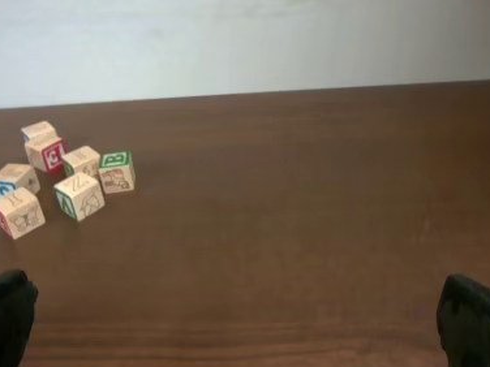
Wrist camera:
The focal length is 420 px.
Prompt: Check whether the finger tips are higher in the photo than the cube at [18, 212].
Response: no

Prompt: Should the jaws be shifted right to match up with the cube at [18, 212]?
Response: no

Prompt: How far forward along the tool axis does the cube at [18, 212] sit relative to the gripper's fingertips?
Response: approx. 23.5 cm

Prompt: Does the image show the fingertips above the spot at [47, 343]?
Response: yes

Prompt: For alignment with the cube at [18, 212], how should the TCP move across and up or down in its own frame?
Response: 18.9 cm to the left, then 14.0 cm down

